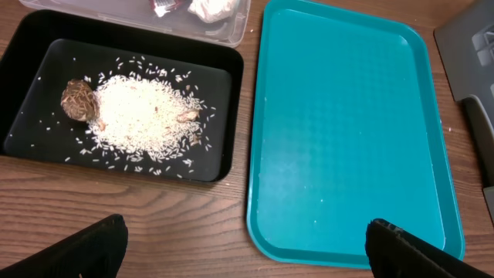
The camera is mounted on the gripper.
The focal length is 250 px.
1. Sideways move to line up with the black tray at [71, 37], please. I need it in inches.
9.4 inches to the left, more or less.
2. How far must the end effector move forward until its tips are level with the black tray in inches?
11.4 inches forward.
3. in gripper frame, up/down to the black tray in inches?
That's 1.9 inches up, gripper frame.
